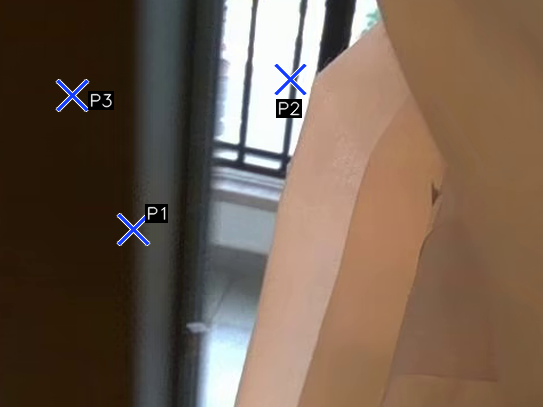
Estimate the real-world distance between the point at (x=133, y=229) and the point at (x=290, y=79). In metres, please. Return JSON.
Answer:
{"value_m": 1.810}
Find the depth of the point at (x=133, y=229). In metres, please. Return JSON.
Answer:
{"value_m": 0.357}
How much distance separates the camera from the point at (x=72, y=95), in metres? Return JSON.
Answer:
{"value_m": 0.327}
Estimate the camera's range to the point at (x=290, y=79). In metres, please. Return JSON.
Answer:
{"value_m": 2.127}
